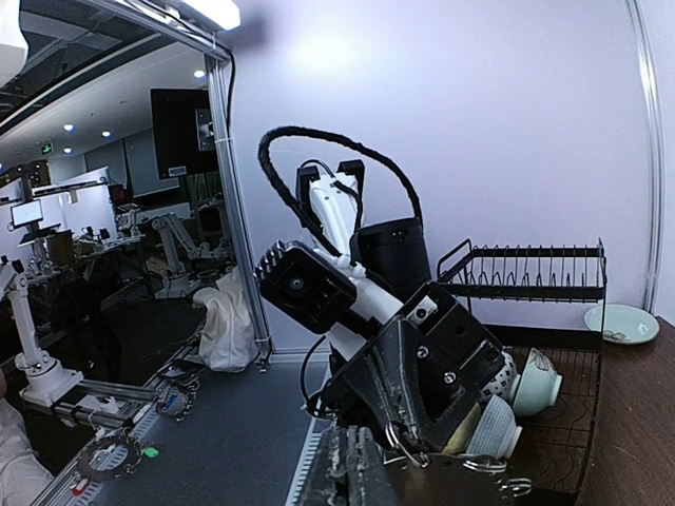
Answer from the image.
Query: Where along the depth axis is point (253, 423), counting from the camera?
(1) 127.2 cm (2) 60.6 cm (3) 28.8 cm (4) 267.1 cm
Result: (2)
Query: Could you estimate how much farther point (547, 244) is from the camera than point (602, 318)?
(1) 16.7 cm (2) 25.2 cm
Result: (2)
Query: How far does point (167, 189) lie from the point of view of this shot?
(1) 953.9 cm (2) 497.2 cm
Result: (2)
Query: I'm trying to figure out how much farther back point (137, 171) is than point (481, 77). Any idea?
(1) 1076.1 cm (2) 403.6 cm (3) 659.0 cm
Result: (2)
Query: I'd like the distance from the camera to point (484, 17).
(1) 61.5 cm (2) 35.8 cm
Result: (1)
